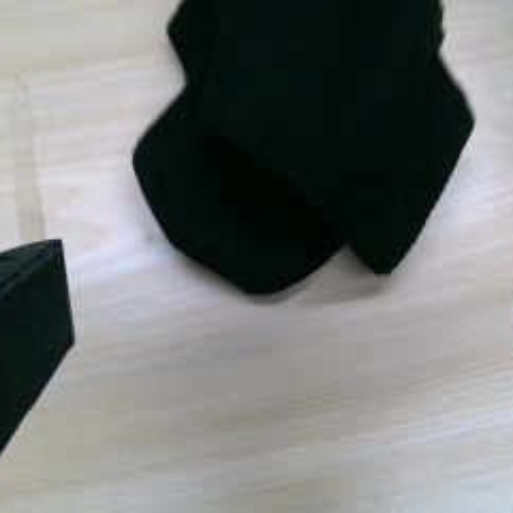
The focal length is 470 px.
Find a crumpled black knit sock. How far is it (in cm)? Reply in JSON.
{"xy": [313, 150], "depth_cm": 14.3}
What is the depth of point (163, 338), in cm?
16.6
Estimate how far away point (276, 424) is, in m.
0.157
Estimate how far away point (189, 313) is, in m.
0.169
